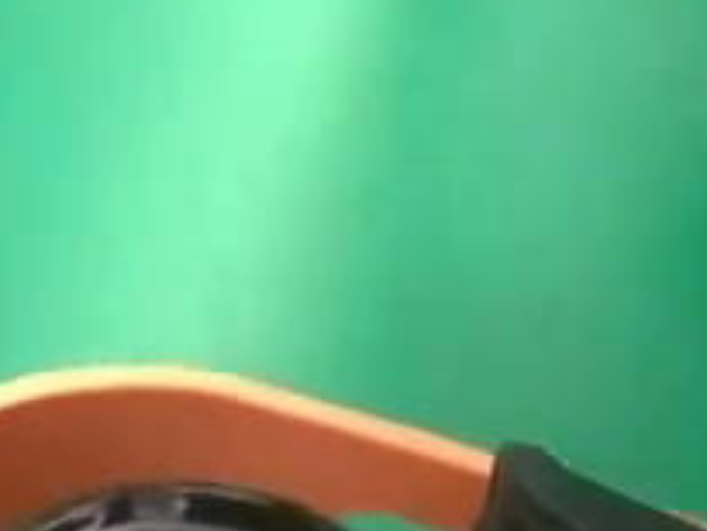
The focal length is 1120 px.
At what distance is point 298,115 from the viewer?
28.5 cm

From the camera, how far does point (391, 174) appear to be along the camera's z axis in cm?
27.5

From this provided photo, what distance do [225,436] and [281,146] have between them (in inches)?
5.96

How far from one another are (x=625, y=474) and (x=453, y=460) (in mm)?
108

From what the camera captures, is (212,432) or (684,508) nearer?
(212,432)

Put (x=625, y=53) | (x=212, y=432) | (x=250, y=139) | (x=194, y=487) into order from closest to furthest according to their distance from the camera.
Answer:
(x=194, y=487) < (x=212, y=432) < (x=250, y=139) < (x=625, y=53)

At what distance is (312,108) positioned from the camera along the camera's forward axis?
0.942ft

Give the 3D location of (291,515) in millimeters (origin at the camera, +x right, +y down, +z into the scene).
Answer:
(-5, 21, 94)

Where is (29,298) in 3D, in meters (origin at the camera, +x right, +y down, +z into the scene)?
(-0.071, 0.007, 0.238)

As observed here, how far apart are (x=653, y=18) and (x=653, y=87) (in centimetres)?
2.8

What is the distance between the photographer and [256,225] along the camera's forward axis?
260 mm

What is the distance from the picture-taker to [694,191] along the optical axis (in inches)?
11.11

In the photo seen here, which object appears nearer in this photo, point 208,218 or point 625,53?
point 208,218

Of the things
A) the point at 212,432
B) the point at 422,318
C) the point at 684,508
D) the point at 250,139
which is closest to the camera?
the point at 212,432

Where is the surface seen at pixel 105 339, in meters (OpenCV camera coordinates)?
(-0.053, 0.016, 0.233)

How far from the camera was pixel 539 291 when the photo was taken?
25.6 centimetres

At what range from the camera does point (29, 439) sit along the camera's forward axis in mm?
130

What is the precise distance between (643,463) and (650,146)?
90 millimetres

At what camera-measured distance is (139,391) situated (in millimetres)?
131

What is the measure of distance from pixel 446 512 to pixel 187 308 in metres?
0.118

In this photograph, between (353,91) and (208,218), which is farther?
(353,91)

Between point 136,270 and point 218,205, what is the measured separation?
2.7 centimetres

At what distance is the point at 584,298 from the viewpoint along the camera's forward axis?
0.844ft
